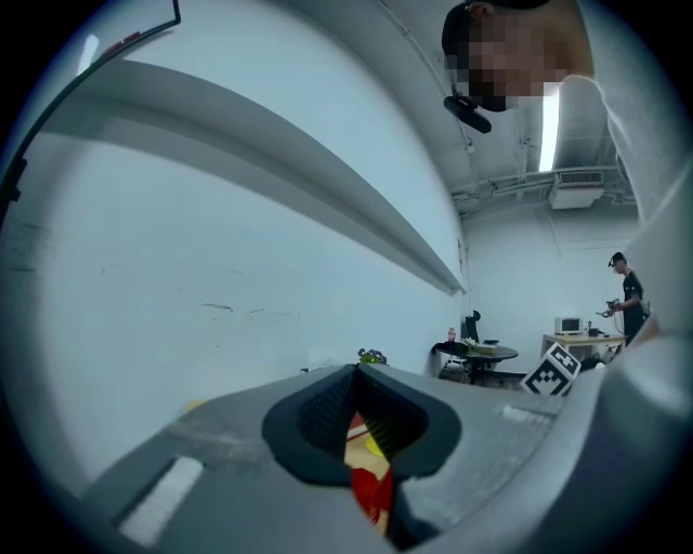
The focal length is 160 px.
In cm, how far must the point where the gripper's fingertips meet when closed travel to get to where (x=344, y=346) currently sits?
56.8

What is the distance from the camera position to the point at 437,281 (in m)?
1.676

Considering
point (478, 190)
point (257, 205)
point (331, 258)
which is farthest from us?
point (478, 190)

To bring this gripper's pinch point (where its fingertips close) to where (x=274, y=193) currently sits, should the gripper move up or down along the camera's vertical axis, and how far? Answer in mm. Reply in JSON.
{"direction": "up", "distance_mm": 341}

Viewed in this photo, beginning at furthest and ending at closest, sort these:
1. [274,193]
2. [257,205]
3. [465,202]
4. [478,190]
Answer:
1. [465,202]
2. [478,190]
3. [274,193]
4. [257,205]

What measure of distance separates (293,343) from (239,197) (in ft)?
1.540

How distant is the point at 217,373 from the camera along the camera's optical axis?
1.028ft

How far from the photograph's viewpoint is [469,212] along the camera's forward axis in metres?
2.667

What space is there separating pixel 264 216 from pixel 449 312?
2.408 meters

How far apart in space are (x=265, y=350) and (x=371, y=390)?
17.18 inches

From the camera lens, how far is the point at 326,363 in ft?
1.296

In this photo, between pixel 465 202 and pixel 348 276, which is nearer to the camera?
pixel 348 276

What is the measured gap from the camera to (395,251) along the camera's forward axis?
3.274 feet

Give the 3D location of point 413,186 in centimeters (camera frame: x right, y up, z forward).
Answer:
(39.3, 60.8, 91.1)

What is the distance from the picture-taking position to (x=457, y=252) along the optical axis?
2.000 metres

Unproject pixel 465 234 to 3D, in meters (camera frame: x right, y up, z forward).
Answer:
(2.289, 0.968, 2.823)

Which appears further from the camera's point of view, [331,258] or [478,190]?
[478,190]

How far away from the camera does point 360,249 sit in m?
0.747

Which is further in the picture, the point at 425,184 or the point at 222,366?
the point at 425,184

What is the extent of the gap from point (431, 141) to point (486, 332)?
308.6cm

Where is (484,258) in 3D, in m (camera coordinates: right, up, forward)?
(2.486, 0.453, 2.530)

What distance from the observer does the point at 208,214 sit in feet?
1.063

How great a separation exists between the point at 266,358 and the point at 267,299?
0.174 m

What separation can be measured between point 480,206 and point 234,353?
12.585ft

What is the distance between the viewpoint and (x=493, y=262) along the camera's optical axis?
2.408 m

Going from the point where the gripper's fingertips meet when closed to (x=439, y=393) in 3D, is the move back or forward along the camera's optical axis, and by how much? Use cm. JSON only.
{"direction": "back", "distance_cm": 4.6}

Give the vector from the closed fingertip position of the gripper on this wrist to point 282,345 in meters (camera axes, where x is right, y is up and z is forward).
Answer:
(-0.217, -0.139, 0.344)
